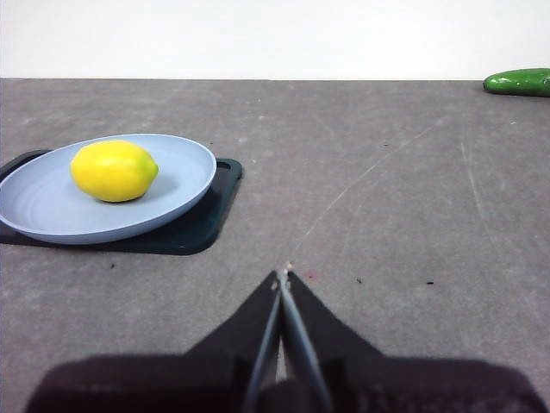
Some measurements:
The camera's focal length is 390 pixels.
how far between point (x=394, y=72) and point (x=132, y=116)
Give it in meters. Around 0.461 meters
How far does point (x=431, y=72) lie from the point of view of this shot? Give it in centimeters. Around 70.2 centimeters
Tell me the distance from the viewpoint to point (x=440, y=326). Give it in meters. Around 0.258 meters
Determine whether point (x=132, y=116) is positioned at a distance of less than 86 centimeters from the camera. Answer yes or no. Yes
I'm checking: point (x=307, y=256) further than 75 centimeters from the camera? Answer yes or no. No
